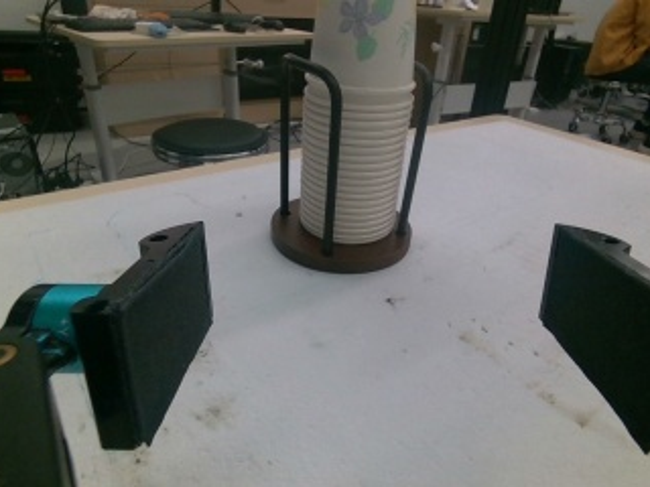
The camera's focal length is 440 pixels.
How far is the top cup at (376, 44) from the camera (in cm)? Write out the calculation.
Real span: about 5.9 cm
Opposite edges: (313, 44), (413, 44)
Apparent span = 413 - 313 = 100 px
Distance = focal length * real span / apparent span = 440 * 5.9 / 100 = 26.0 cm
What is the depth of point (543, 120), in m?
3.249
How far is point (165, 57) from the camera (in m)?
1.816
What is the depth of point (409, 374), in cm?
23.0
